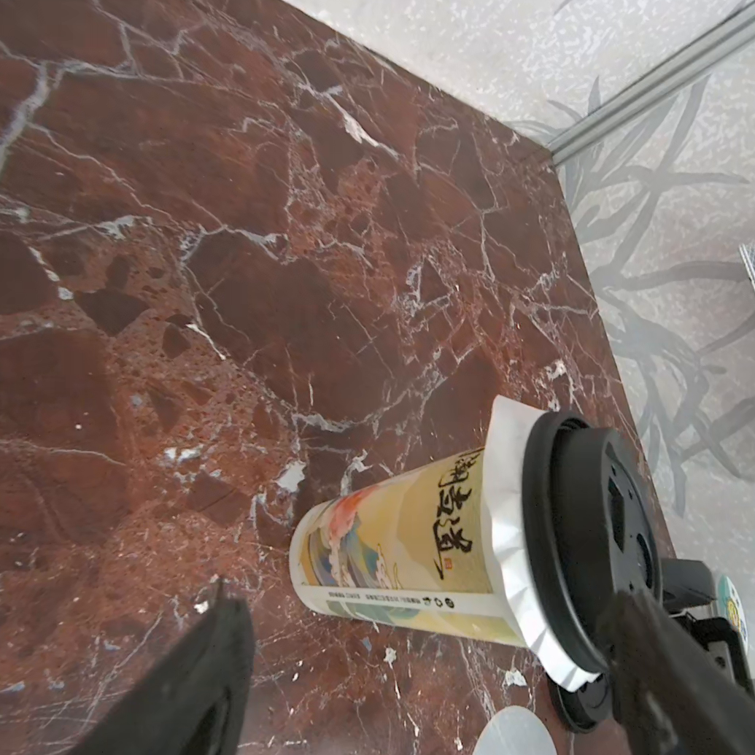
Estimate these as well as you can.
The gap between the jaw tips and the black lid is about 8.8 cm.
